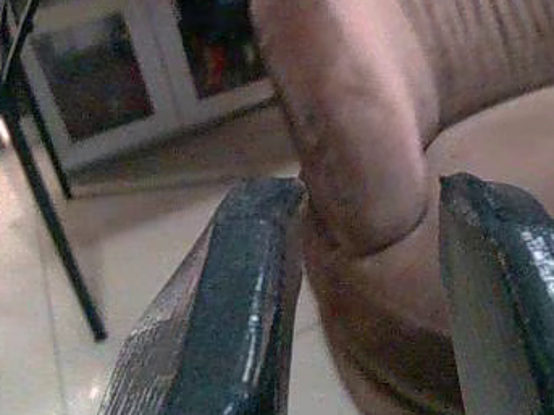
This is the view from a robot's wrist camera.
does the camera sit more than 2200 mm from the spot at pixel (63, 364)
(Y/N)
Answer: N
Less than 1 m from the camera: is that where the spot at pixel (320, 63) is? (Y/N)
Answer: Y
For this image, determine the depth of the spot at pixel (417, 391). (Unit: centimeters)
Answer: I'd estimate 79.8 cm.
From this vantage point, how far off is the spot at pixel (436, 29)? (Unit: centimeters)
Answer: I'd estimate 92.9 cm.
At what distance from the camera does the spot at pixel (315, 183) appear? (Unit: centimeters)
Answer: About 76.1 cm.
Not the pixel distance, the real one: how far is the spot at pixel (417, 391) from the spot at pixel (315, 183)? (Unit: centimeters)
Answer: Somewhere around 27.9 cm.
